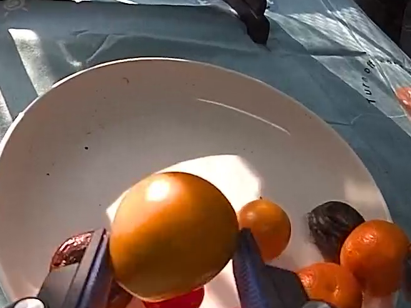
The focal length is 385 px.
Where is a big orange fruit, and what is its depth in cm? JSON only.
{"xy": [173, 235], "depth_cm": 10.3}
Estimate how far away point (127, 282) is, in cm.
10.7
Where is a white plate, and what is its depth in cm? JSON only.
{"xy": [72, 143], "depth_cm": 24.9}
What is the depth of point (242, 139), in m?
0.295
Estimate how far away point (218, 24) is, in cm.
43.9
